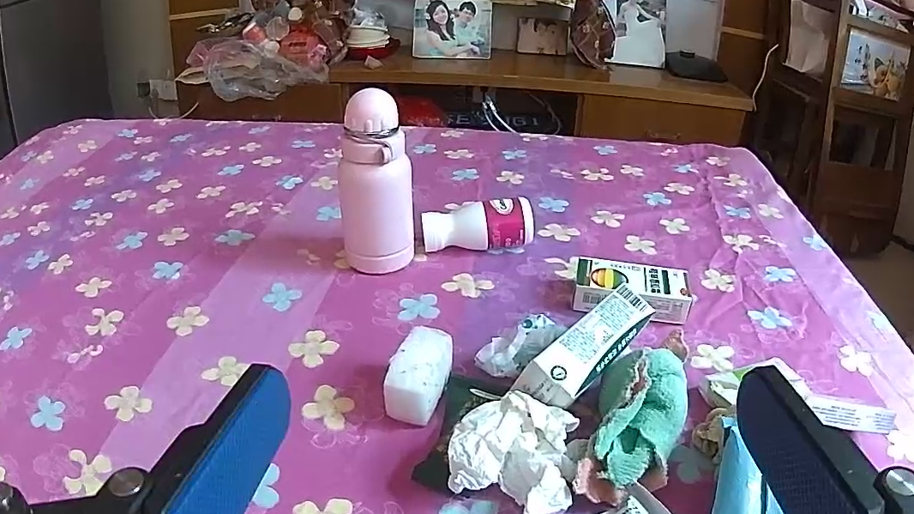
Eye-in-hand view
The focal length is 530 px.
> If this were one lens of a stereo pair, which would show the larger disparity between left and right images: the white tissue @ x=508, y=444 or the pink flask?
the white tissue
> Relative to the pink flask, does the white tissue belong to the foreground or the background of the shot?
the foreground
